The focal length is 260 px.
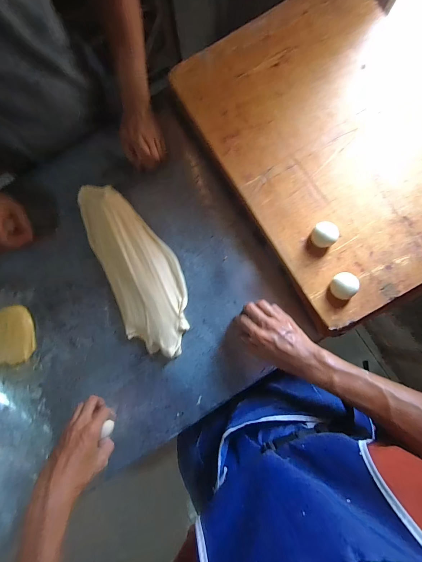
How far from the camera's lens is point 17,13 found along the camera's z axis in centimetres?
36.2

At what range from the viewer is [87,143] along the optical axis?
561mm

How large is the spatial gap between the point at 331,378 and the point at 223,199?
372 millimetres

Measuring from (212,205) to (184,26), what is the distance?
1330 millimetres

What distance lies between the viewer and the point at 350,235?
1.491 ft

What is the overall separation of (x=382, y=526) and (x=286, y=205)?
0.417m

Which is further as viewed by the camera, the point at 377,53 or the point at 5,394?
the point at 377,53

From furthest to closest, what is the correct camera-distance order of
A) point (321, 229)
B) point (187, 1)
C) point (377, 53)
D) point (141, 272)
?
point (187, 1) → point (377, 53) → point (141, 272) → point (321, 229)

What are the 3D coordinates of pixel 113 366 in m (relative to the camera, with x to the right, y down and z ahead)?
(-0.189, 0.165, 0.510)

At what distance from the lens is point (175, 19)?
1251 millimetres

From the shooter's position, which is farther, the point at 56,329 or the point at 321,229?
the point at 56,329

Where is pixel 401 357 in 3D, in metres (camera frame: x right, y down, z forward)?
(0.865, 0.343, 1.216)

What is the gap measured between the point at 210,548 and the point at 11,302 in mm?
539

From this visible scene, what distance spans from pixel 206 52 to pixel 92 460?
30.16 inches

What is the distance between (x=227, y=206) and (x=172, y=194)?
0.408ft

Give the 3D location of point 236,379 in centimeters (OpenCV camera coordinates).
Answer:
(4.7, 18.2, 49.4)

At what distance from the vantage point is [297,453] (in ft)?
1.113

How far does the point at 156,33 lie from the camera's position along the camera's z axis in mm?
1277

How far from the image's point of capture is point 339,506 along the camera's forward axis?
0.796 feet

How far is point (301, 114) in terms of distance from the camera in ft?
1.614

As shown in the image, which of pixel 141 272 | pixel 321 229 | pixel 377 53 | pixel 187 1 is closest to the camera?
pixel 321 229

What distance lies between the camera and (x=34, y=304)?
0.526 meters

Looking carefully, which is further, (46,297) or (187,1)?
(187,1)
